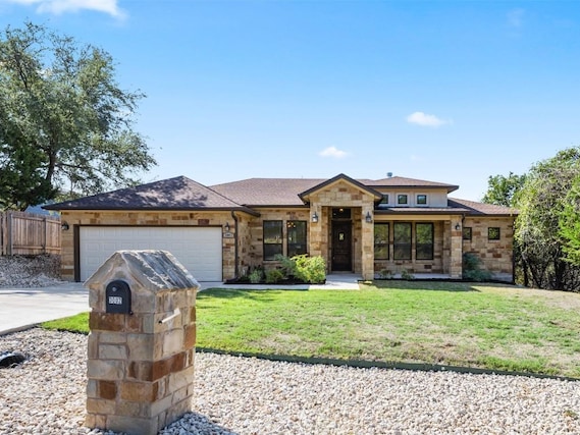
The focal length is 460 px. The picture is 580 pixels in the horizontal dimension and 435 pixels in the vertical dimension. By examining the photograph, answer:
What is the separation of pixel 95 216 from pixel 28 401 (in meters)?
11.4

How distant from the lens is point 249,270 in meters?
16.6

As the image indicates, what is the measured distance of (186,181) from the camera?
1706 cm

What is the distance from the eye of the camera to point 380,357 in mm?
6014

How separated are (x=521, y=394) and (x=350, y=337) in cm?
250

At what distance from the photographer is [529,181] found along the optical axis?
16821mm

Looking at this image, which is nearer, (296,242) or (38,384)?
(38,384)

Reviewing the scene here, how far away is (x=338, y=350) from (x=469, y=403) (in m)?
1.97

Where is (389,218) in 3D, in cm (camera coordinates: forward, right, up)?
(1717, 376, -4)

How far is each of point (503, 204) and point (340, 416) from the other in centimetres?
2443

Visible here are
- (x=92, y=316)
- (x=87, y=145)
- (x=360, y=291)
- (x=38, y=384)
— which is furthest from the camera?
(x=87, y=145)

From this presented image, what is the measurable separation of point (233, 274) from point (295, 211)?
3638 millimetres

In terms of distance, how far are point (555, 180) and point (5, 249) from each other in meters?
19.2

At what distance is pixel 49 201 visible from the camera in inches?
770

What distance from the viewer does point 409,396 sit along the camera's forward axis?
4.74m

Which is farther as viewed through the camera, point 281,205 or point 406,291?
point 281,205

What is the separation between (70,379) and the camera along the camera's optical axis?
501 cm

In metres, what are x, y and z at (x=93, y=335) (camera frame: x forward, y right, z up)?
(3.61, -1.54, -0.93)

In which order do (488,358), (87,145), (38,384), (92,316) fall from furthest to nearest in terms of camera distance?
(87,145) → (488,358) → (38,384) → (92,316)

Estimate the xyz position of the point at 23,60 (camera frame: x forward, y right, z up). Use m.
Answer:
(18.68, -10.80, 6.37)

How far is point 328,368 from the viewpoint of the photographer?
5.61 metres

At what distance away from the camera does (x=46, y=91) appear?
57.8ft

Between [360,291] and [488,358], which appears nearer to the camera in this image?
[488,358]
